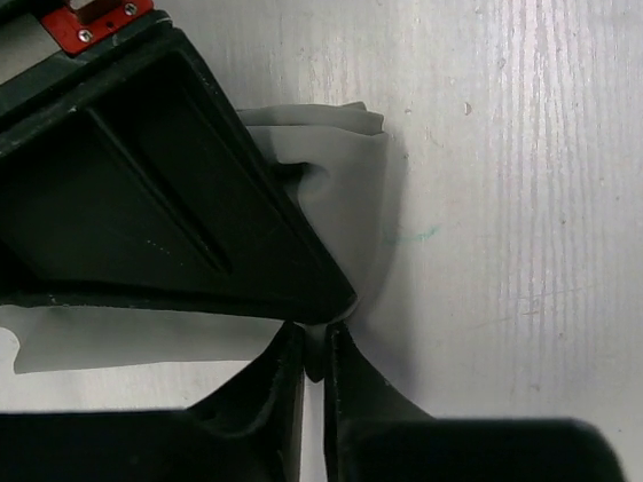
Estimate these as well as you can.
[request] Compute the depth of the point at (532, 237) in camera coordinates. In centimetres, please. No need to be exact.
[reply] I'd say 13 cm.
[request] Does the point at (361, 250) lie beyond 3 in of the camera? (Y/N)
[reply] Y
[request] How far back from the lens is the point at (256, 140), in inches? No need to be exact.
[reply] 5 in from the camera.
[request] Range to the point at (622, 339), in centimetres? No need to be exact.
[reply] Close to 13 cm.
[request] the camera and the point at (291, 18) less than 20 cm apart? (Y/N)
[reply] Y
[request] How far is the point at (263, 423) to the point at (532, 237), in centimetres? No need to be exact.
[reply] About 10 cm, straight-line.
